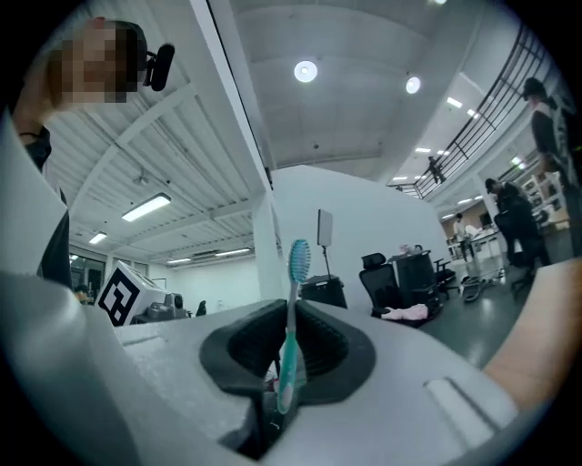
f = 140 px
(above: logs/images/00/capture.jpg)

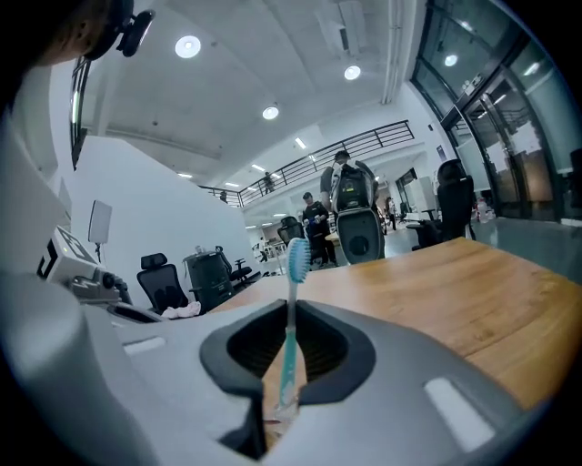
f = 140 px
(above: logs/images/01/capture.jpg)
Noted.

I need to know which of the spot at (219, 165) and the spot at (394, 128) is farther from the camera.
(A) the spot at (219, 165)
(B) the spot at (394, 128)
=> A
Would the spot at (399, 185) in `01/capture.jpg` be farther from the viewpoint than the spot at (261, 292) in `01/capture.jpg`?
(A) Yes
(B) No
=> A
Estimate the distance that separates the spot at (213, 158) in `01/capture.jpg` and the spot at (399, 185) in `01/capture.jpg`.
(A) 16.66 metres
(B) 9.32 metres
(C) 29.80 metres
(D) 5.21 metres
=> B
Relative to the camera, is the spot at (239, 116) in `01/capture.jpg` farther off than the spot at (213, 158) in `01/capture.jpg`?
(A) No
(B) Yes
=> A
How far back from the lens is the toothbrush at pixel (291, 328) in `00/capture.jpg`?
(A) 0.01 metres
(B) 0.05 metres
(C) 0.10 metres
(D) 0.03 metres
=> C
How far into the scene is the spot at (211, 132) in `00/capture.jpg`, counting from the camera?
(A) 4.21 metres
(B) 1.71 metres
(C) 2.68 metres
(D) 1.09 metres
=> D
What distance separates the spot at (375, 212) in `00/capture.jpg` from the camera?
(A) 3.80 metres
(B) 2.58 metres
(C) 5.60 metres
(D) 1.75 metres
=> B
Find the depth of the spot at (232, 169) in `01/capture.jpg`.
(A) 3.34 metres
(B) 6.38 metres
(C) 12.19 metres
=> B
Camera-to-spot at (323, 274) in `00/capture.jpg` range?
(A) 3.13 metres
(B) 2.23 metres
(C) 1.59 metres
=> B
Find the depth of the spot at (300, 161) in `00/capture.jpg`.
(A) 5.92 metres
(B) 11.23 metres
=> A
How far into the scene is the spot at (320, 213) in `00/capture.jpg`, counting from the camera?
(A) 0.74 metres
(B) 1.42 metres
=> B
